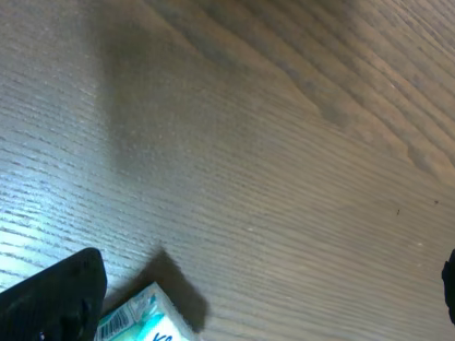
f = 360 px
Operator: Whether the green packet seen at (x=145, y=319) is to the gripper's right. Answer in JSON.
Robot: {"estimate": false}
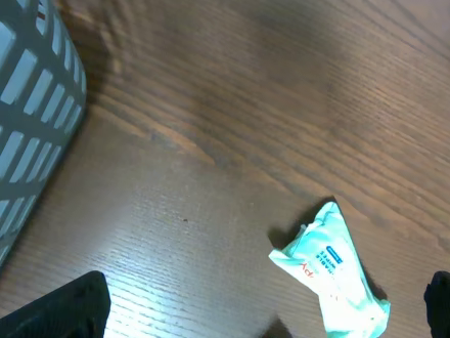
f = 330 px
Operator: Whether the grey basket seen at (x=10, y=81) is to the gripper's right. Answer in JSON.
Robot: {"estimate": false}
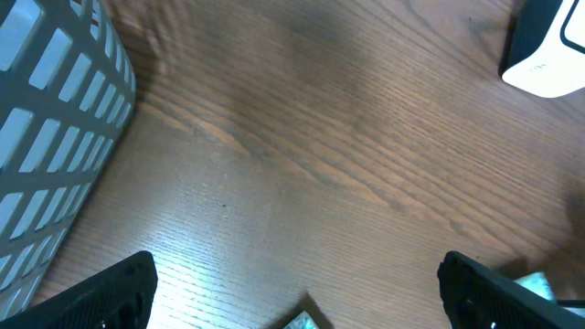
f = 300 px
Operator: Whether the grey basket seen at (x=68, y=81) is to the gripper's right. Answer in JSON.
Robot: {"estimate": false}
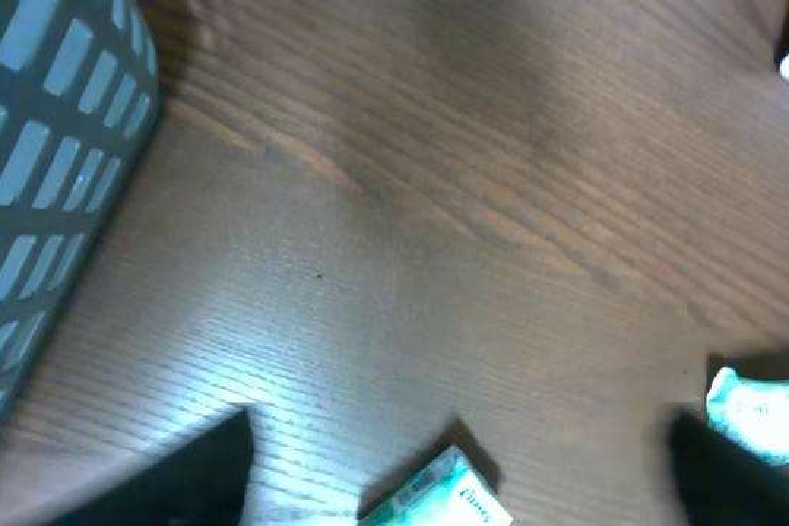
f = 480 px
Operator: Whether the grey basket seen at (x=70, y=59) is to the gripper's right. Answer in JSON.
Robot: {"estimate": false}
